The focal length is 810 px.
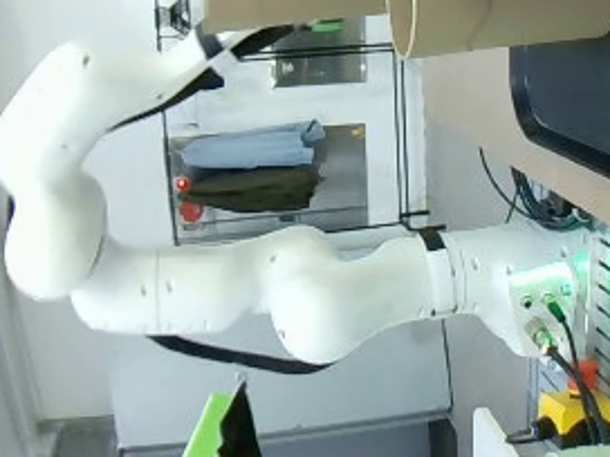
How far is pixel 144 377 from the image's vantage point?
15.470 feet

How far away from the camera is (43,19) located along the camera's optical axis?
4256mm

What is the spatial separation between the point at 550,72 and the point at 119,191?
396.6cm

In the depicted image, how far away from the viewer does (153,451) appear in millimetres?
4852

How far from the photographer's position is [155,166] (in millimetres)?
4406

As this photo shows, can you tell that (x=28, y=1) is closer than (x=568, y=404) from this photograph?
No

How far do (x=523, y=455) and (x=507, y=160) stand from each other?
466 mm

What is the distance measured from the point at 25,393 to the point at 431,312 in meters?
4.178

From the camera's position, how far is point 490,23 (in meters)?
0.531

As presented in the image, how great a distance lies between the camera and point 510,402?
3.719 meters

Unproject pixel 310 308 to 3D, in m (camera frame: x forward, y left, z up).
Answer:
(0.976, -0.005, -0.095)

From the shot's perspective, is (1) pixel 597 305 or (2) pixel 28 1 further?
(2) pixel 28 1

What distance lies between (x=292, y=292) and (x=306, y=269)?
0.031 meters

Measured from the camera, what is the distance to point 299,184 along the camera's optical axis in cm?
430.0

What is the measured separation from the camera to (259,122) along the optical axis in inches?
169.08

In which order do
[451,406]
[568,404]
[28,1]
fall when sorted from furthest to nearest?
[451,406], [28,1], [568,404]

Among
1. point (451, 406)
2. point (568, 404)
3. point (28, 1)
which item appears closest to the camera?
point (568, 404)

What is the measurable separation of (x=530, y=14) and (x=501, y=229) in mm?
521

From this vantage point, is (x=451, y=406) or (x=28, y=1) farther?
(x=451, y=406)

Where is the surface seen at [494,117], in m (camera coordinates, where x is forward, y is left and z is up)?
(0.848, -0.201, 0.118)

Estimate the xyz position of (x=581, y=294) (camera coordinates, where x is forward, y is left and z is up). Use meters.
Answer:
(0.962, -0.338, -0.084)

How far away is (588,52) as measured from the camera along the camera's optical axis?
603mm

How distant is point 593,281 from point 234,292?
438mm
